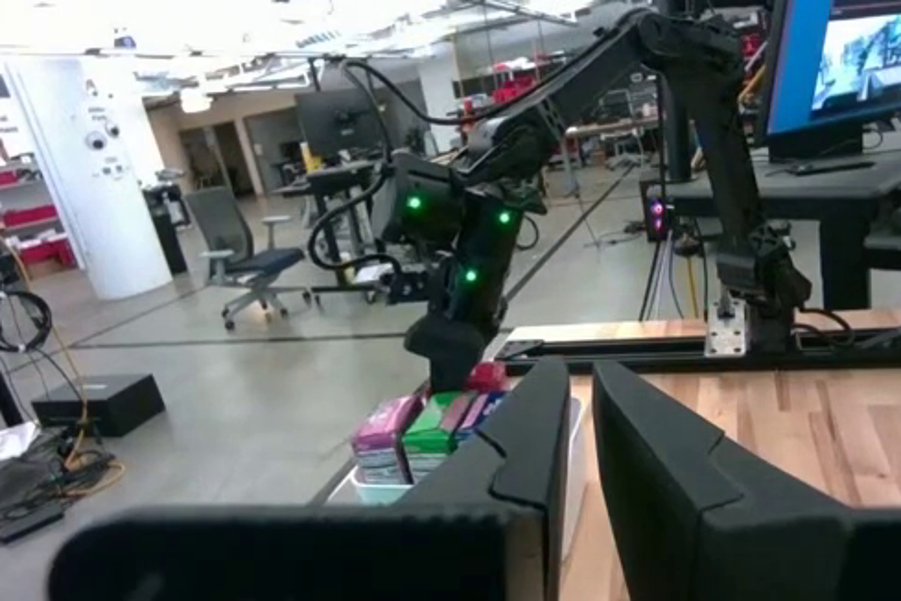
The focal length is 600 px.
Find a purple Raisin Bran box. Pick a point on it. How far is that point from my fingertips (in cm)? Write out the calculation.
Where the fingertips would meet: at (580, 381), depth ≈ 11.0 cm
Purple Raisin Bran box: at (378, 450), depth ≈ 48.6 cm
Ahead = object depth − fingertip depth = 48.6 − 11.0 = 37.6 cm
Right of the fingertips ≈ -13.0 cm
Down from the fingertips ≈ 12.2 cm
Total distance = √(ahead² + right² + down²) = √(37.6² + (-13.0)² + 12.2²) = 41.6 cm
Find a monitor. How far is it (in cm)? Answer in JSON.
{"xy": [898, 11], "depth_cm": 83.7}
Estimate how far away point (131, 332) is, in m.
3.704
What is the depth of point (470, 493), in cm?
6.1
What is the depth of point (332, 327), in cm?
316.2
